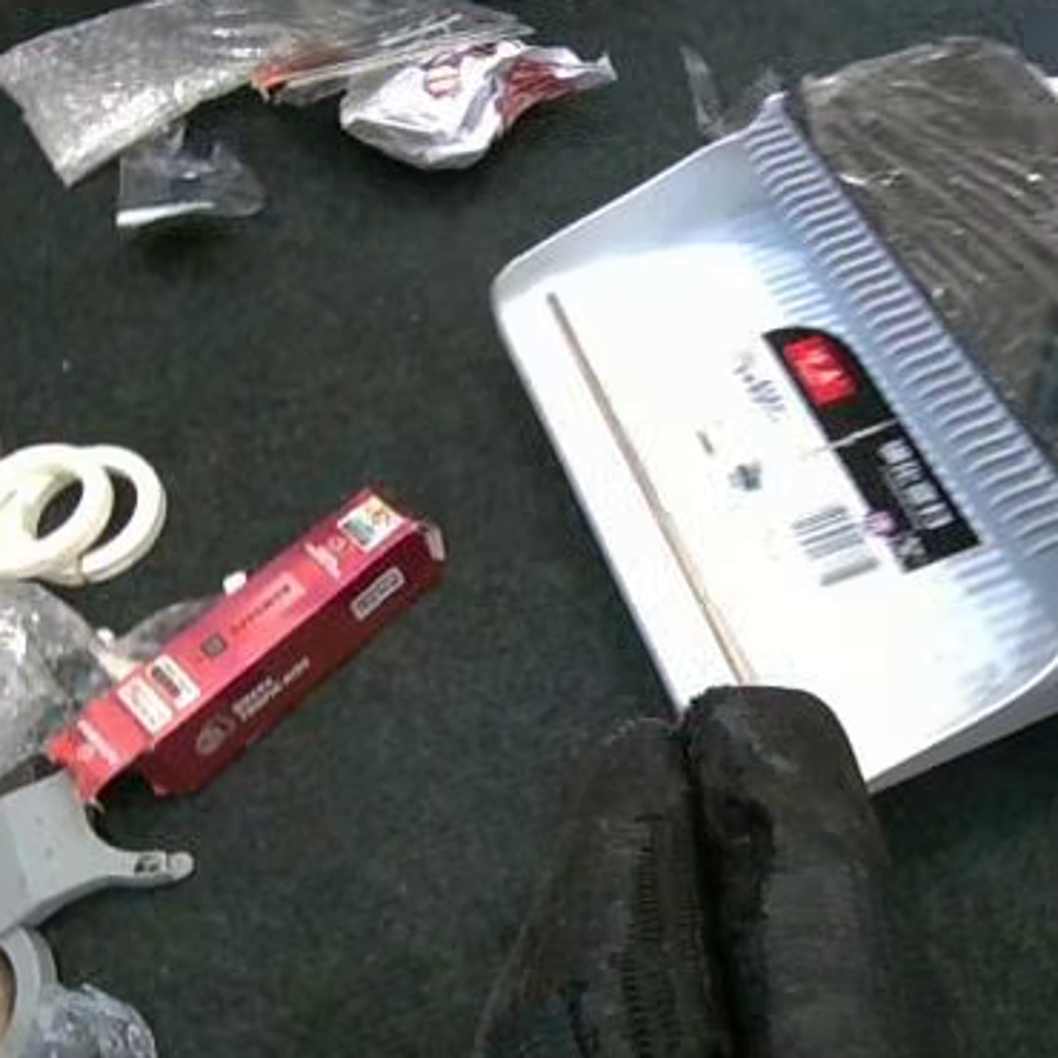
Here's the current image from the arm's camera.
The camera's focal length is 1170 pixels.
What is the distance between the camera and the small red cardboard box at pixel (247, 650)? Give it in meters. 0.381 m
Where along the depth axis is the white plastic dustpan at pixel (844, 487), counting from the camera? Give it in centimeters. 38.8 cm
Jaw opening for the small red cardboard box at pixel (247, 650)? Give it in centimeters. 4.5 cm
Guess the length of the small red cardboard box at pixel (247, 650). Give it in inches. 5.4 in
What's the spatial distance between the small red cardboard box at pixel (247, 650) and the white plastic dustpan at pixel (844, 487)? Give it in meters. 0.204 m
